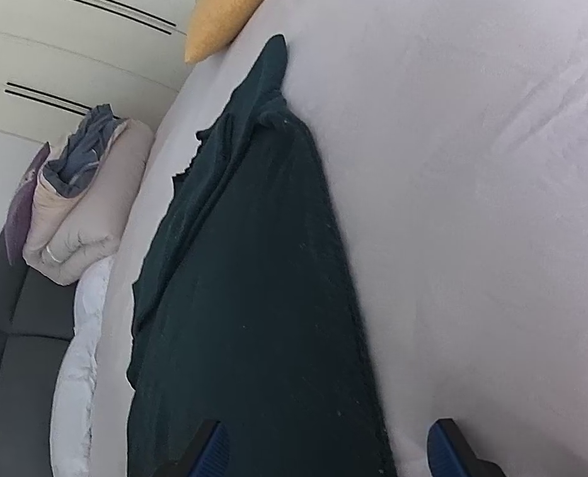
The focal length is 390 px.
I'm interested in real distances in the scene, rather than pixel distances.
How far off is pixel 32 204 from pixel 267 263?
58.10 inches

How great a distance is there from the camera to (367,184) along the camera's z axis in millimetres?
192

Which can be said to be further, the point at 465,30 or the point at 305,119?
the point at 305,119

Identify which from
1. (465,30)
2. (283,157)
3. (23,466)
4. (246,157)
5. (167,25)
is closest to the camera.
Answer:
(465,30)

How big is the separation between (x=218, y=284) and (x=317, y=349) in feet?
0.517

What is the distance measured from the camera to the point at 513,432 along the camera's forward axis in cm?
8.7

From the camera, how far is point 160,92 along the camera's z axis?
2226 millimetres

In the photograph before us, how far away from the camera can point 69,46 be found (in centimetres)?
183.6

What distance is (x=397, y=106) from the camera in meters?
0.194

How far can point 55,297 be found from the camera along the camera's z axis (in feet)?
5.173

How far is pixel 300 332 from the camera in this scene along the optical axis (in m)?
0.192

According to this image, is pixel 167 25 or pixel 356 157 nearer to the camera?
pixel 356 157

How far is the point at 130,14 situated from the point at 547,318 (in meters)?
2.412

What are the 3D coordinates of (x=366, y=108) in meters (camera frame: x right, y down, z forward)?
(0.042, -0.080, 0.220)

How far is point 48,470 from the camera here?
1.036 metres

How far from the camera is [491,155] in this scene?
0.131 metres

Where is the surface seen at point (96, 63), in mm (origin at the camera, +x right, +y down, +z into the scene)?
(-1226, -1150, 1979)

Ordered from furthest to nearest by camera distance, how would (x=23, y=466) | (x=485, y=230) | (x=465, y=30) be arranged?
(x=23, y=466) → (x=465, y=30) → (x=485, y=230)

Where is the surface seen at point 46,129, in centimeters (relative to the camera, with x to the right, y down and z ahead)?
(-174.0, -86.2, 221.9)

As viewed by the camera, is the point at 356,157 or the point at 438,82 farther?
the point at 356,157

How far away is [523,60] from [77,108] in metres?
2.701

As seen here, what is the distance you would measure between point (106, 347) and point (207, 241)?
74.5 cm

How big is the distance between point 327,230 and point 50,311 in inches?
71.08
